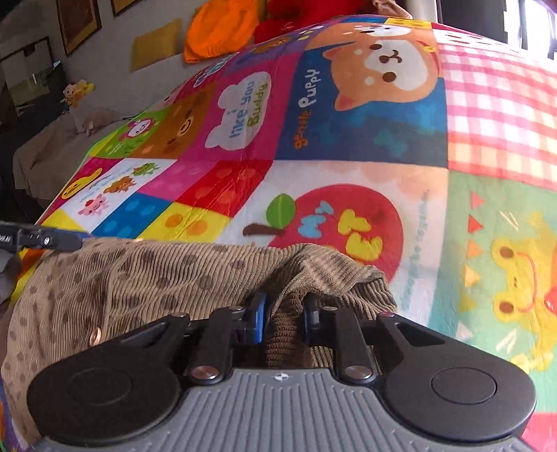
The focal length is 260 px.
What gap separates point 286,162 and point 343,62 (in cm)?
15.9

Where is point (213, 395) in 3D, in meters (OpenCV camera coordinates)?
(-0.015, 0.035, 0.048)

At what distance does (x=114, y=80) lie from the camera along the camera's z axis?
1330 mm

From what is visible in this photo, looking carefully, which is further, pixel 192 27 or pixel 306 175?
pixel 192 27

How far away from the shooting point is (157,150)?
0.480m

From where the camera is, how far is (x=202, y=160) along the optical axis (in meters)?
0.391

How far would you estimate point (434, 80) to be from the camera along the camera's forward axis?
0.215 meters

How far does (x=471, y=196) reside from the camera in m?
0.188

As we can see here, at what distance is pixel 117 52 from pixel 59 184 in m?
1.078

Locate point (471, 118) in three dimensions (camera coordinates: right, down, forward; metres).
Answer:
(0.192, -0.118, 0.194)

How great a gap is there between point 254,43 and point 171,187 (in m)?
0.849

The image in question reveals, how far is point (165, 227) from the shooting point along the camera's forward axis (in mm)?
281

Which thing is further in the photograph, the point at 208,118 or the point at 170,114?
the point at 170,114

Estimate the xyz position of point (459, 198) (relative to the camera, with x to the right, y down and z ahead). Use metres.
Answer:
(0.158, -0.032, 0.194)

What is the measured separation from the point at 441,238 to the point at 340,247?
8.7 cm

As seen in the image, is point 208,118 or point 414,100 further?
point 208,118

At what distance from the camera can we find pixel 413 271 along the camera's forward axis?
0.607 feet

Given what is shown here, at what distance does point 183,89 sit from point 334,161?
1.742ft

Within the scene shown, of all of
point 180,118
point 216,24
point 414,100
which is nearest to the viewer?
point 414,100

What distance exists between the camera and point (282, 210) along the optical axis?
26.3 cm

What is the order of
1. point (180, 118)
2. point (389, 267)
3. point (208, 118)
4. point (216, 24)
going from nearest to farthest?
point (389, 267)
point (208, 118)
point (180, 118)
point (216, 24)

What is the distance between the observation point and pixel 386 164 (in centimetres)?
24.1

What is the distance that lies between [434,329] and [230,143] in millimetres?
356
